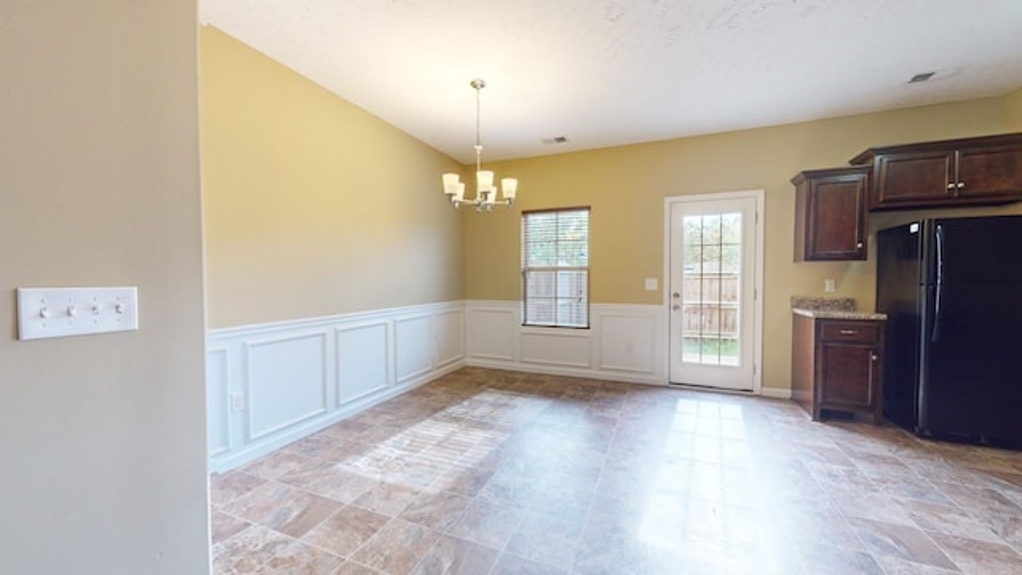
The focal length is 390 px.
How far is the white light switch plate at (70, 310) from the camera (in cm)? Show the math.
Edges: (16, 314), (138, 311)
Actual size ≈ 28.2 cm
Apparent size = √((138 − 16)² + (314 − 311)²) = 122 px
Distance from the camera = focal length × actual size / apparent size = 390 × 28.2 / 122 = 90.1 cm
